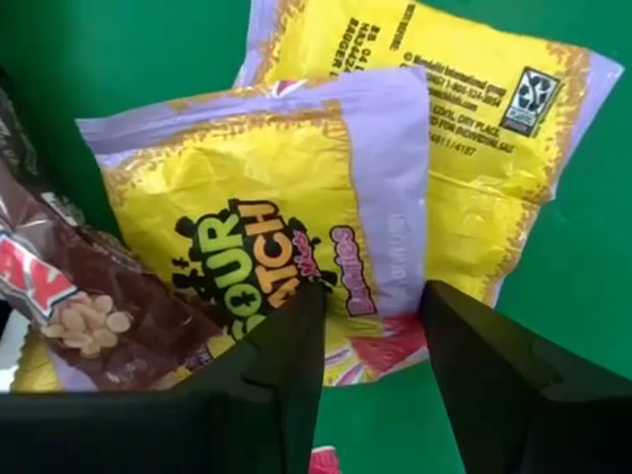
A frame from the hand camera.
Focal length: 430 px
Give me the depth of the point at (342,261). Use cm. 9.5
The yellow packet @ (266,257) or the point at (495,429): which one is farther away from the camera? yellow packet @ (266,257)
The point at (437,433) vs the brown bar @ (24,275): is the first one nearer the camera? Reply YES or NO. NO
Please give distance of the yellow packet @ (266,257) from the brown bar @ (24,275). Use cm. 4.9
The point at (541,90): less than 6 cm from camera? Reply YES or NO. NO
